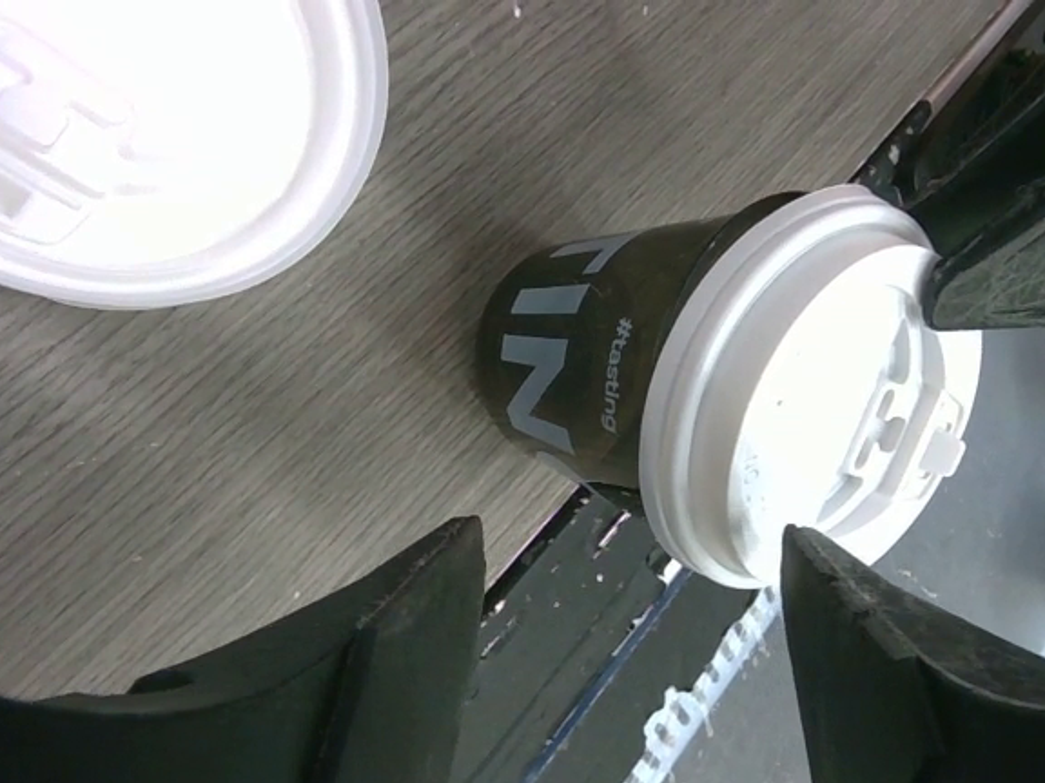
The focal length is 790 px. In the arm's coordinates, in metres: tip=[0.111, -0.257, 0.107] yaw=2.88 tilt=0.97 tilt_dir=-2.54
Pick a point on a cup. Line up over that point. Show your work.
Cup: pixel (572, 363)
Going straight down, the gripper lands at: (395, 456)
Error right in the picture ≈ 0.017 m
Error up in the picture ≈ 0.029 m
Picture right, in the arm's axes = (cos(yaw), sin(yaw)) = (cos(2.88), sin(2.88)) = (-0.966, 0.259)
Picture up, in the arm's axes = (-sin(yaw), cos(yaw)) = (-0.259, -0.966)
Move = error right × picture right + error up × picture up = 0.017 × (-0.966, 0.259) + 0.029 × (-0.259, -0.966) = (-0.024, -0.024) m
Target = tip + move = (0.111, -0.257) + (-0.024, -0.024) = (0.087, -0.281) m
Distance to move = √((-0.024)² + (-0.024)²) = 0.034 m
Lined up already (within 0.02 m)? 0.034 ≥ 0.02, so no
